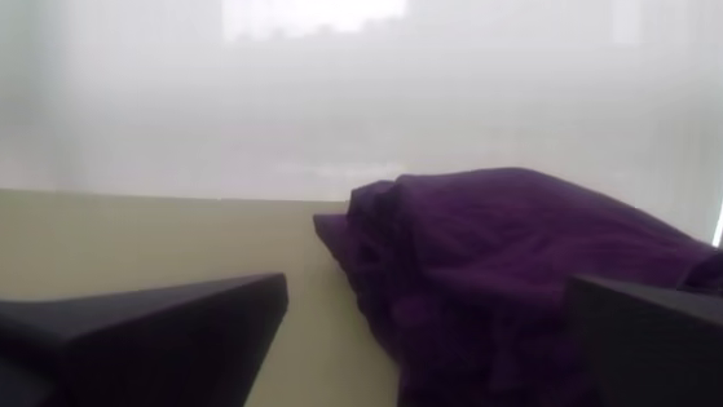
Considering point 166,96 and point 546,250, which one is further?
point 166,96

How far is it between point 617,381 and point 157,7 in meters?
0.793

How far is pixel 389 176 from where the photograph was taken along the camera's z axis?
70.0 centimetres

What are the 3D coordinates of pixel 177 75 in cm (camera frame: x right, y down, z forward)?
(-31.9, -21.0, 69.2)

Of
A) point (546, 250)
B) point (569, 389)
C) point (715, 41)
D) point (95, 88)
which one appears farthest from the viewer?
point (95, 88)

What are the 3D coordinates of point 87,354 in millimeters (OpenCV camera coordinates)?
(-38, 21, 50)

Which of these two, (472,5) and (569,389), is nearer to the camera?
(569,389)

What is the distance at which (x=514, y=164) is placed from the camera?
2.170 ft

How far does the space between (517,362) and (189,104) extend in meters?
0.676

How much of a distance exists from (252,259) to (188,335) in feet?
1.279

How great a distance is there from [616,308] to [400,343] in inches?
8.63

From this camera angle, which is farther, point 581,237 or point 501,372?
point 581,237

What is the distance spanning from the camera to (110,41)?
0.686 meters

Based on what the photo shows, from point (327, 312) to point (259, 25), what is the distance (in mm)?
477

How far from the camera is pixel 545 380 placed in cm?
19.1

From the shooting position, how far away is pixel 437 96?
0.642 m

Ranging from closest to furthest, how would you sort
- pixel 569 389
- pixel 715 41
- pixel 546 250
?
pixel 569 389
pixel 546 250
pixel 715 41

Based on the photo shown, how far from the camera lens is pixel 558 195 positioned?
33.6 cm

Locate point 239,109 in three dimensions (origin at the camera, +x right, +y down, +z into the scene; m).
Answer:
(-0.201, -0.150, 0.697)

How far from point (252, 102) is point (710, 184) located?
2.660ft

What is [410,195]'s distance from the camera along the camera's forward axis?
0.327 meters

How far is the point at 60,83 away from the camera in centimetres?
73.7

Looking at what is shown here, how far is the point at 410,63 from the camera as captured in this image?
2.067 feet
